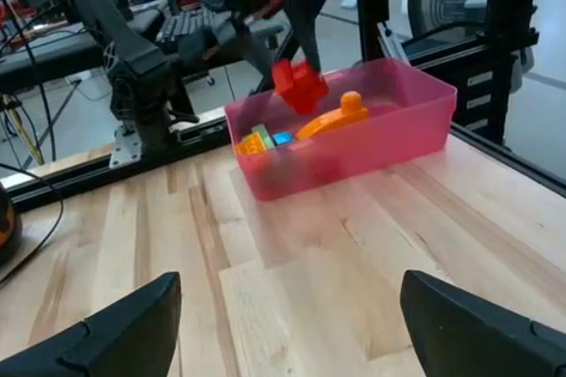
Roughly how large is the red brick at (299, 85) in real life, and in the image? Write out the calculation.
Real size ≈ 6.0 cm
Edges: (275, 62), (319, 103)
Size in the image = √((319 - 275)² + (103 - 62)²) = 60 px
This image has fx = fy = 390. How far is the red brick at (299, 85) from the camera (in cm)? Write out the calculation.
Depth = focal length · real size / size in the image = 390 · 6.0 / 60 = 39.0 cm
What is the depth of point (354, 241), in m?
0.366
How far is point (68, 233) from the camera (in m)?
0.501
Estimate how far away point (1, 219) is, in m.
0.464
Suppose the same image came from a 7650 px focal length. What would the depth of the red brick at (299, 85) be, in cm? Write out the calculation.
Depth = focal length · real size / size in the image = 7650 · 6.0 / 60 = 765.0 cm
